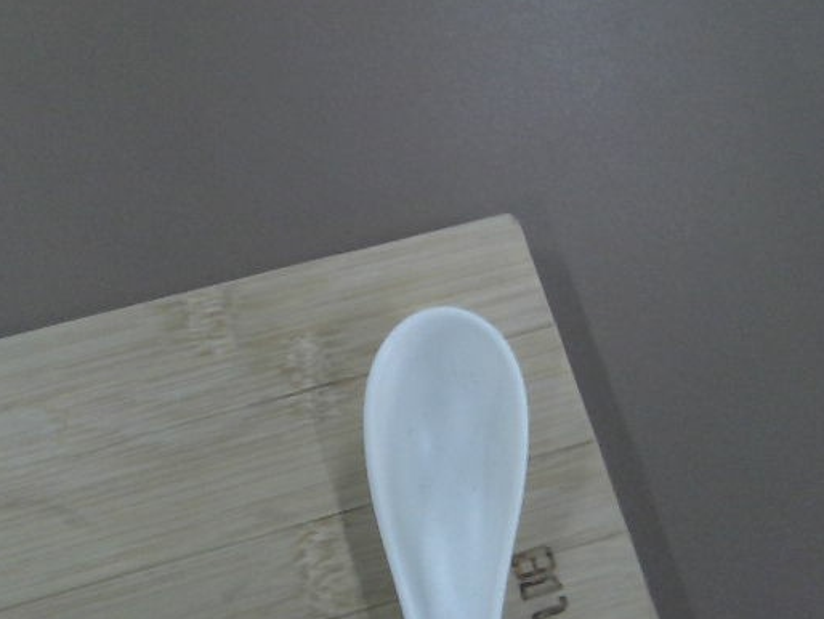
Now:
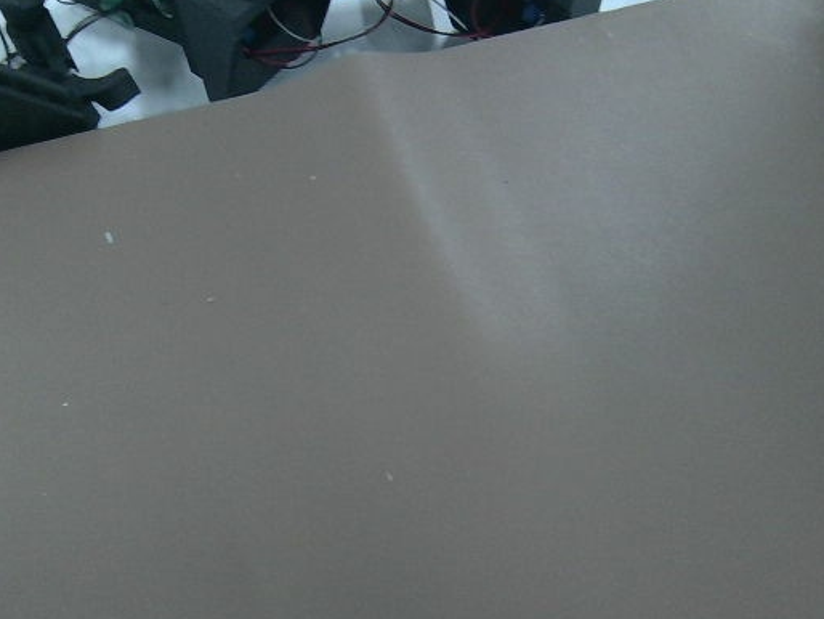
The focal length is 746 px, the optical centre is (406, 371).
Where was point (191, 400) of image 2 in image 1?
out of view
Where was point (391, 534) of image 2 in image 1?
[305, 54]
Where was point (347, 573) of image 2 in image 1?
[236, 100]
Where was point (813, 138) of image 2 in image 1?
out of view
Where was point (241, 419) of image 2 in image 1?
out of view
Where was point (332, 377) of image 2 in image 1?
out of view
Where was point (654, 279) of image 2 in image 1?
out of view
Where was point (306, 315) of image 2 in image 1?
out of view
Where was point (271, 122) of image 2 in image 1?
out of view
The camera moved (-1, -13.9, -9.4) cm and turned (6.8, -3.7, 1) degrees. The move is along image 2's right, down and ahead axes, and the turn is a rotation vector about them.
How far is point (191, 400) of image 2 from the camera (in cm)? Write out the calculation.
Same point in image 1: out of view, so can't triangulate
Estimated depth ≈ 35.6 cm
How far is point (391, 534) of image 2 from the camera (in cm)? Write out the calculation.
Same point in image 1: (305, 54)
Lens distortion: small
Without the rotation = (305, 54) rotated by (-6.8, 3.7, -1) degrees = (352, 157)
Shift in y = 157 - 534 = -377 px
Pixels from centre = 157 - 371 = -214 px
Depth = (focal length × move down - pixels from centre × move ahead) / shift = (746 × (-13.9) - (-214) × (-9.4)) / (-377) = (-10369.4 - 2011.6) / (-377) = -12381 / (-377) = 32.8 cm
